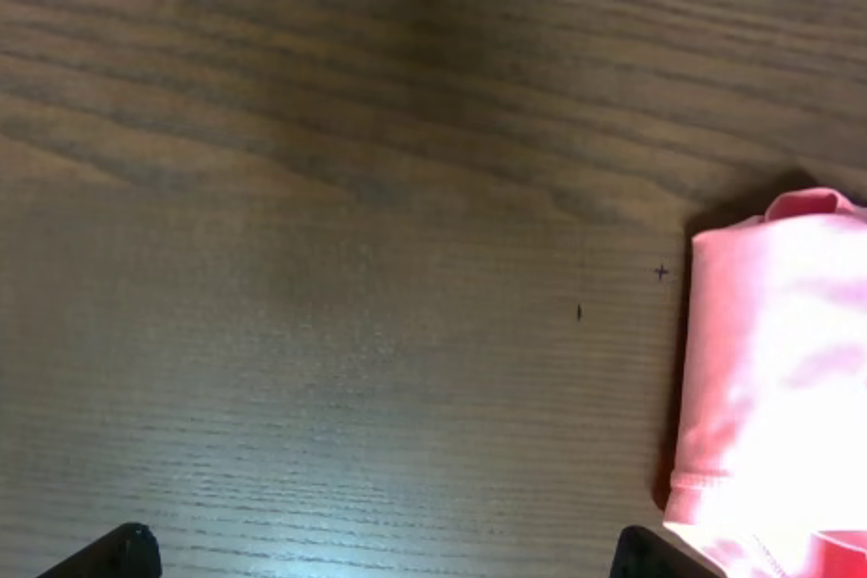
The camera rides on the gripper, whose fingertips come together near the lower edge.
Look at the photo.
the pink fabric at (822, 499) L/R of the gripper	Right
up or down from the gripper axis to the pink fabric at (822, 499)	Down
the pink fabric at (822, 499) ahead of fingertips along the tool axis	0.116 meters
